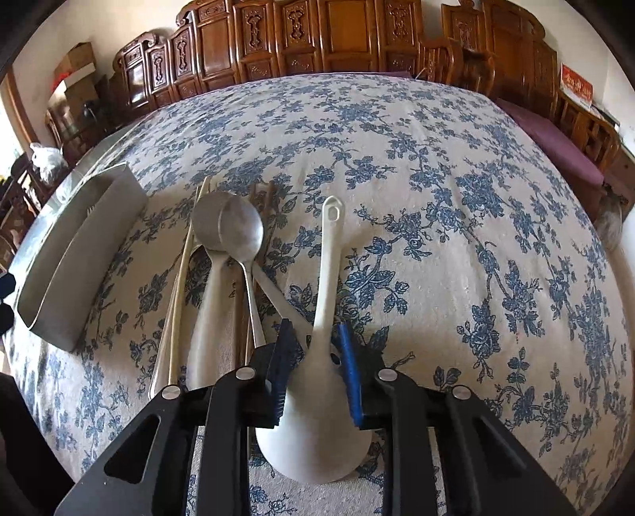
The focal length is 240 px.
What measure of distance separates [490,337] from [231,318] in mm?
158

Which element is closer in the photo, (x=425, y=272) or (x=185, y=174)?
(x=425, y=272)

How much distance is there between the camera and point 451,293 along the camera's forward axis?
0.135 metres

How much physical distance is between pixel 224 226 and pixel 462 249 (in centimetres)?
16.5

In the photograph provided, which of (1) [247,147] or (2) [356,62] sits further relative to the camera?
(2) [356,62]

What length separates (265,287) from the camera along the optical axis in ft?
0.485

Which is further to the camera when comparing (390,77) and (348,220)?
(390,77)

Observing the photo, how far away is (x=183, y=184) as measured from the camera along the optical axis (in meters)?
0.237

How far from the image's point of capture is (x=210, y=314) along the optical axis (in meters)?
0.144

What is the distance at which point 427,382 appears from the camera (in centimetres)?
10.9

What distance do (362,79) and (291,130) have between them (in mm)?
306

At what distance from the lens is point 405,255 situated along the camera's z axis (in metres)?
0.154

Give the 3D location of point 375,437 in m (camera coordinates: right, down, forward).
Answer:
(0.029, 0.084, 0.097)

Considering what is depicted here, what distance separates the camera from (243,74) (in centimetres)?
94.8

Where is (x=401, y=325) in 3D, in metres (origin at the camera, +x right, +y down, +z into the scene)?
(0.048, 0.032, 0.128)

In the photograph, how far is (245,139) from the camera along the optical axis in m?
0.274

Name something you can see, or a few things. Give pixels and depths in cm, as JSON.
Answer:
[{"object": "pale chopstick", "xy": [183, 278], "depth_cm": 15.4}, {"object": "white plastic rice paddle", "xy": [322, 302], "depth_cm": 13.5}]

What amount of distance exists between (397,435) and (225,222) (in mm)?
151
